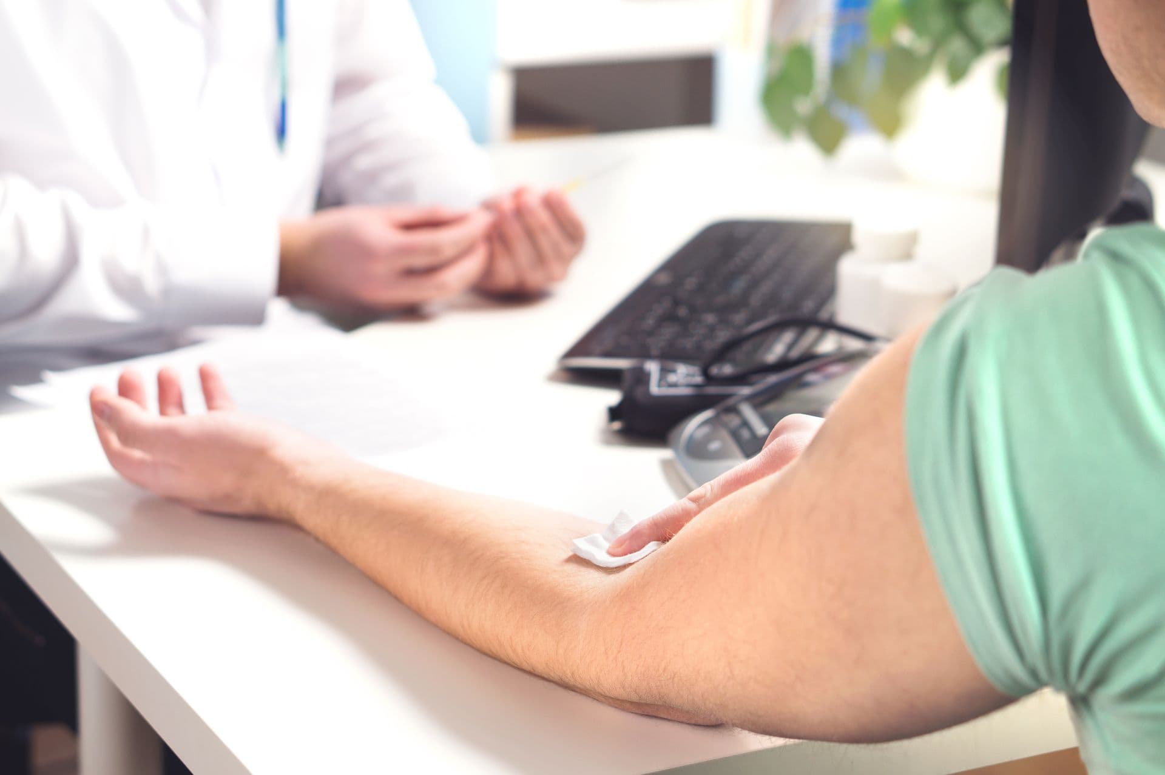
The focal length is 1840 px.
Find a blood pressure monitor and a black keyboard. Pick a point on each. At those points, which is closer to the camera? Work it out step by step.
Blood pressure monitor: at (758, 416), depth ≈ 95.9 cm
Black keyboard: at (721, 296), depth ≈ 119.4 cm
Compare the depths: 95.9 < 119.4
Answer: blood pressure monitor
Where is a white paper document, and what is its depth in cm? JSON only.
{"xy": [286, 390], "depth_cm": 104.9}
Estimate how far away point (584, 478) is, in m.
0.954
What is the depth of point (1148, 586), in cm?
64.6
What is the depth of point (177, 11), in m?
1.288
